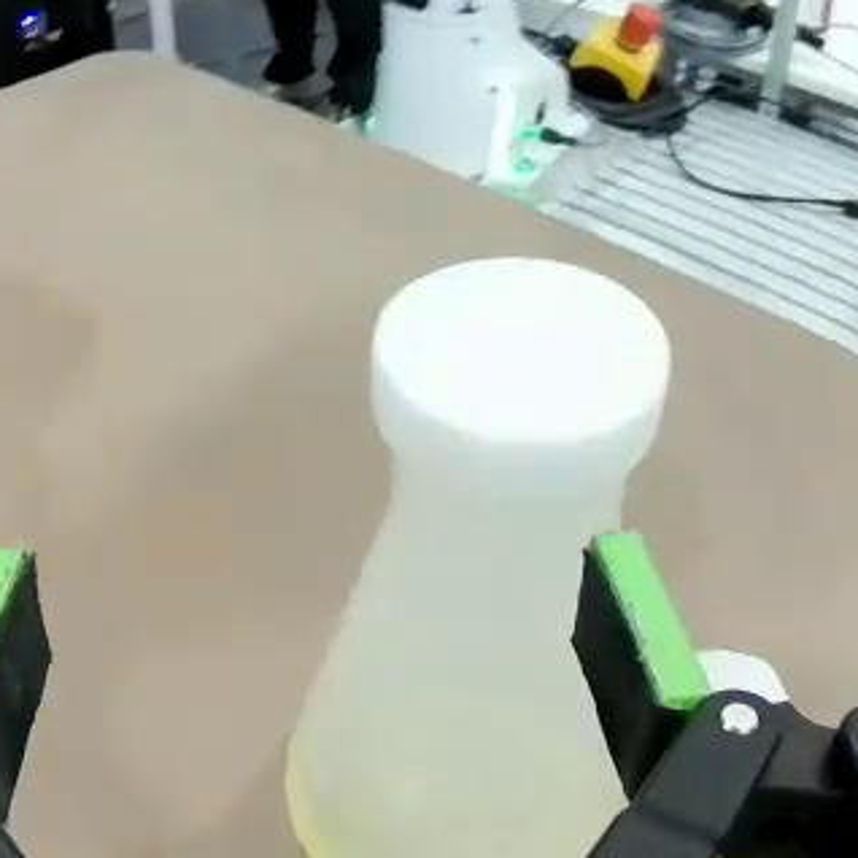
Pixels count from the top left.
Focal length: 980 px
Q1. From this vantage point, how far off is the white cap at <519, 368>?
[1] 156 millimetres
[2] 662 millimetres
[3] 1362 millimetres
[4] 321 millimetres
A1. 1

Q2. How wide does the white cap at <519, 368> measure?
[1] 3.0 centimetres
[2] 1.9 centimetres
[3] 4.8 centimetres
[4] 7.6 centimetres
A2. 3

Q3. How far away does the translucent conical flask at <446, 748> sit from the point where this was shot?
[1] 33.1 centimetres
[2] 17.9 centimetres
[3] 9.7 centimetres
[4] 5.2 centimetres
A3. 2

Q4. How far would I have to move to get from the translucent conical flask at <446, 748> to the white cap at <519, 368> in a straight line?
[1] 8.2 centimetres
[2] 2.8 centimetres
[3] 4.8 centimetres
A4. 1

